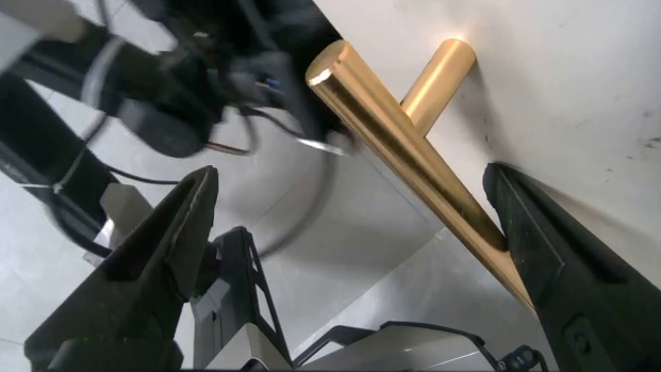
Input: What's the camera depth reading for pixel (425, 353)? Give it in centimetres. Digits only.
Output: 51.8
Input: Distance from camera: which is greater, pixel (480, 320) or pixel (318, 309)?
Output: pixel (318, 309)
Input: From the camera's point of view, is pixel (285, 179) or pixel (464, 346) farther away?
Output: pixel (285, 179)
